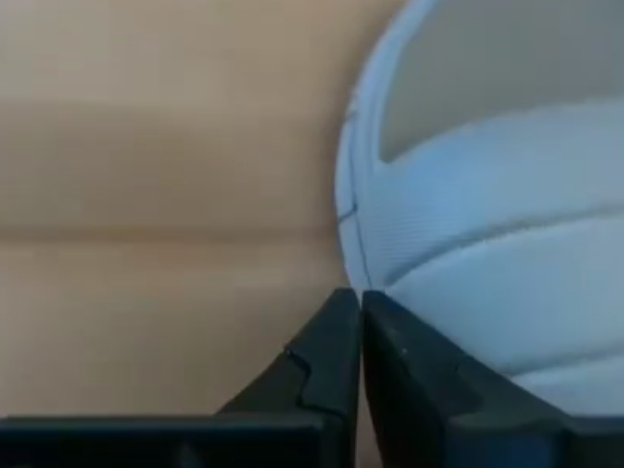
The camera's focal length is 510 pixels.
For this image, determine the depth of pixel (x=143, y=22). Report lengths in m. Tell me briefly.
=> The camera is separated from pixel (x=143, y=22) by 0.131 m.
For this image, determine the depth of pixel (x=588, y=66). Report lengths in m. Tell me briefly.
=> The camera is separated from pixel (x=588, y=66) by 0.141 m.
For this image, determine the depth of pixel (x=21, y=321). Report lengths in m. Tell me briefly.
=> The camera is separated from pixel (x=21, y=321) by 0.112 m.
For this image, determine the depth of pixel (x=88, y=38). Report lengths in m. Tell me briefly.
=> The camera is separated from pixel (x=88, y=38) by 0.126 m.
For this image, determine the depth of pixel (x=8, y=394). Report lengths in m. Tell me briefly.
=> The camera is separated from pixel (x=8, y=394) by 0.109 m.
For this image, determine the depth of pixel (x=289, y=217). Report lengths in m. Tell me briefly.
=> The camera is separated from pixel (x=289, y=217) by 0.134 m.
